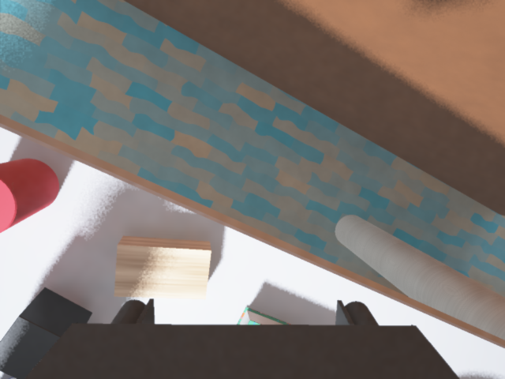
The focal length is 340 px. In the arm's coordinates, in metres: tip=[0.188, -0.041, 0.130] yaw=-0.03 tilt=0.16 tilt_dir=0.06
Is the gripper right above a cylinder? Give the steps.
Cylinder: pixel (25, 190)
Spot straight below the gripper: (225, 239)
Error right in the picture ≈ -0.111 m
Error up in the picture ≈ 0.048 m
Picture right, in the arm's axes = (cos(yaw), sin(yaw)) = (cos(-0.03), sin(-0.03)) = (1.000, -0.030)
Picture up, in the arm's axes = (-sin(yaw), cos(yaw)) = (0.030, 1.000)
Move = error right × picture right + error up × picture up = -0.111 × (1.000, -0.030) + 0.048 × (0.030, 1.000) = (-0.110, 0.051) m
Goal = tip + move = (0.188, -0.041) + (-0.110, 0.051) = (0.078, 0.010) m
Distance to move = √((-0.110)² + 0.051²) = 0.121 m
Lined up (within 0.02 m)? 0.121 ≥ 0.02, so no
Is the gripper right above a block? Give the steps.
Block: pixel (162, 268)
Spot straight below the gripper: (225, 239)
Error right in the picture ≈ -0.045 m
Error up in the picture ≈ -0.011 m
Picture right, in the arm's axes = (cos(yaw), sin(yaw)) = (cos(-0.03), sin(-0.03)) = (1.000, -0.030)
Picture up, in the arm's axes = (-sin(yaw), cos(yaw)) = (0.030, 1.000)
Move = error right × picture right + error up × picture up = -0.045 × (1.000, -0.030) + (-0.011) × (0.030, 1.000) = (-0.045, -0.010) m
Goal = tip + move = (0.188, -0.041) + (-0.045, -0.010) = (0.143, -0.051) m
Distance to move = √((-0.045)² + (-0.010)²) = 0.046 m
Lined up (within 0.02 m)? 0.046 ≥ 0.02, so no
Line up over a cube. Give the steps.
Cube: pixel (38, 332)
Spot straight below the gripper: (225, 239)
Error right in the picture ≈ -0.116 m
Error up in the picture ≈ -0.040 m
Picture right, in the arm's axes = (cos(yaw), sin(yaw)) = (cos(-0.03), sin(-0.03)) = (1.000, -0.030)
Picture up, in the arm's axes = (-sin(yaw), cos(yaw)) = (0.030, 1.000)
Move = error right × picture right + error up × picture up = -0.116 × (1.000, -0.030) + (-0.040) × (0.030, 1.000) = (-0.117, -0.037) m
Goal = tip + move = (0.188, -0.041) + (-0.117, -0.037) = (0.071, -0.078) m
Distance to move = √((-0.117)² + (-0.037)²) = 0.123 m
Lined up already (within 0.02 m)? 0.123 ≥ 0.02, so no
